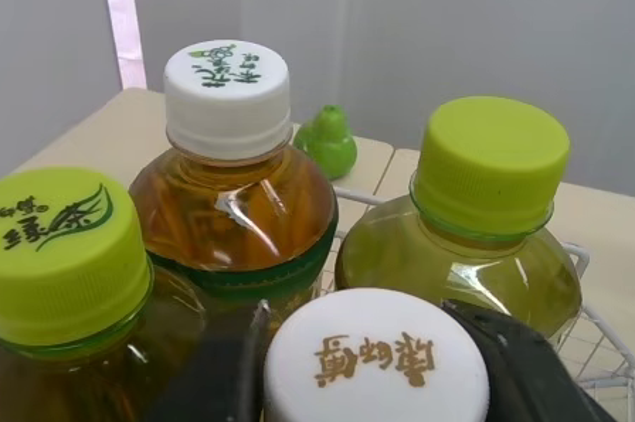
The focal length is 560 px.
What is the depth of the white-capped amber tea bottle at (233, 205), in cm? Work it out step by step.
Actual size ≈ 6.2 cm
Endpoints: (207, 296), (277, 54)
Size in pixels = √((277 - 207)² + (296 - 54)²) = 252 px
Depth = focal length × actual size / size in pixels = 560 × 6.2 / 252 = 13.8 cm
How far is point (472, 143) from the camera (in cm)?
10.6
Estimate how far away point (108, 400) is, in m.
0.109
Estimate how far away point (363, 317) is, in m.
0.083
